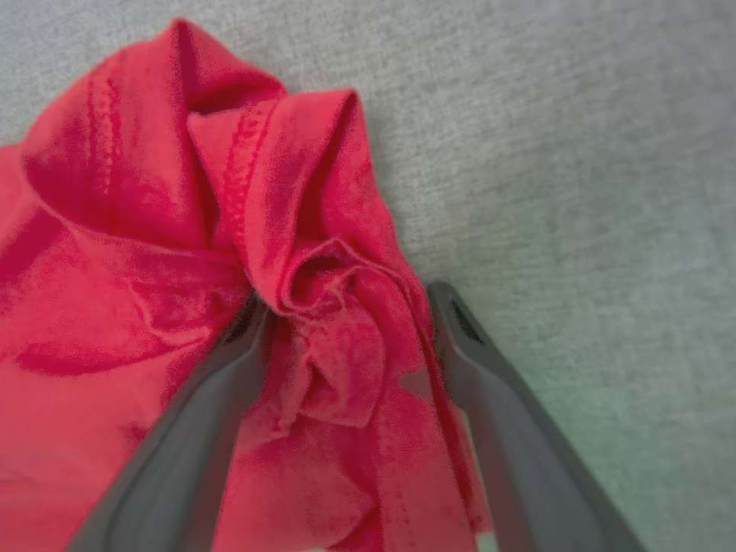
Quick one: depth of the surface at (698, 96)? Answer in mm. about 79 mm
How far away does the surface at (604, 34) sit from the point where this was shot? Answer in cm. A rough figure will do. about 8 cm
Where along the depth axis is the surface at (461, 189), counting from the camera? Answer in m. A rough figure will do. about 0.09 m
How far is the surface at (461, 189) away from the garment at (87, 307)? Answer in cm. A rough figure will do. about 11 cm
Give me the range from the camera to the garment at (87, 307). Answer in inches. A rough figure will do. about 4 in
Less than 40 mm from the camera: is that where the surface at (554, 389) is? no
